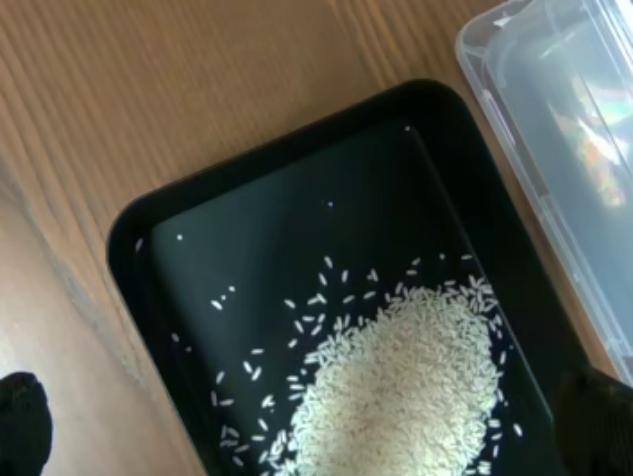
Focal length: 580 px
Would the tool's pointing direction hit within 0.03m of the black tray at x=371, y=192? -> No
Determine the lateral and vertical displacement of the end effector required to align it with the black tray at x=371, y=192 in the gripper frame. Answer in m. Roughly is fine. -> Right: 0.04m / down: 0.06m
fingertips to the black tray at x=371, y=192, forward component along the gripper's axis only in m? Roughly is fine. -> 0.21m
